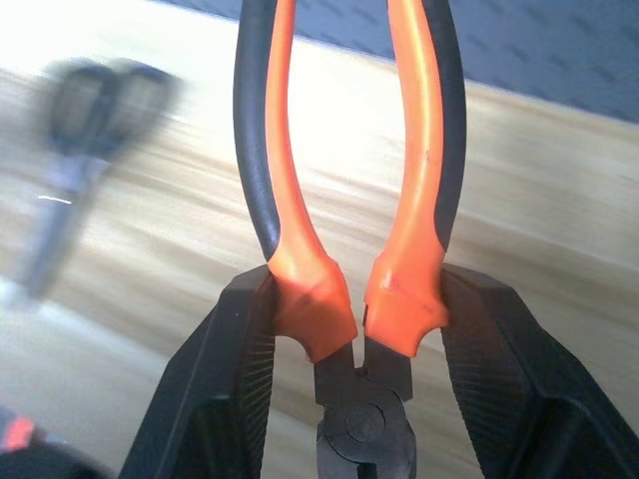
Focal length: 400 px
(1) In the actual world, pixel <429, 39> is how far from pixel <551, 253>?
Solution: The direct distance between pixel <429, 39> and pixel <551, 253> works out to 15 cm.
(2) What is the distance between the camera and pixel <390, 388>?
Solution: Pixel <390, 388> sits 9 cm from the camera.
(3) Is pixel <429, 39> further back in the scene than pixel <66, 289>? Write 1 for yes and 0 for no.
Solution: 0
